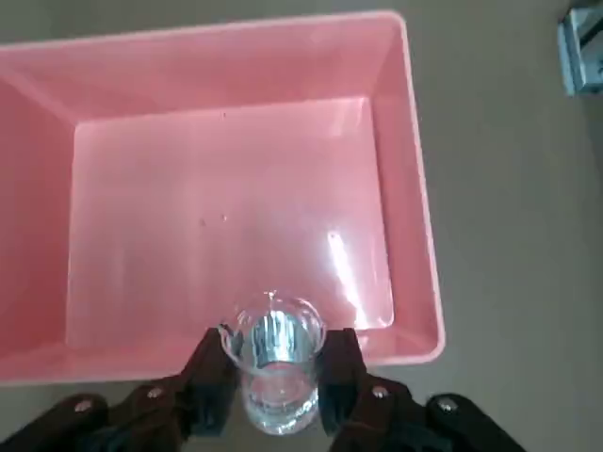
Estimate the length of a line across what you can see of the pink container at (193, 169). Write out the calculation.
True size ≈ 23.6 cm
Edge pixels: (203, 27), (219, 318)
Size in the image = √((219 − 203)² + (318 − 27)²) = 291 px
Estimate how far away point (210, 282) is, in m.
0.333
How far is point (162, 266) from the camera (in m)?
0.338
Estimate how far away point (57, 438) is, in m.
0.082
